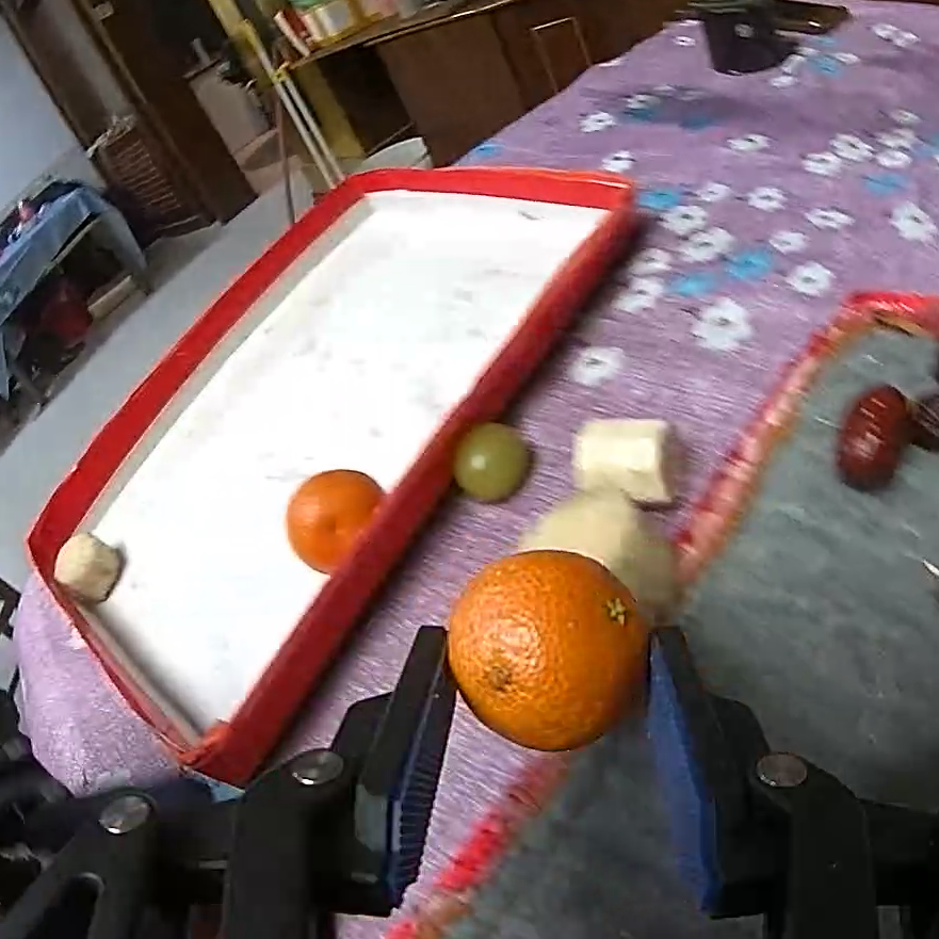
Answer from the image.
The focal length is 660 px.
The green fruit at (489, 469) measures 24 mm across.
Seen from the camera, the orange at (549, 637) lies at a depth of 100 mm.
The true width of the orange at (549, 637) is 34 mm.
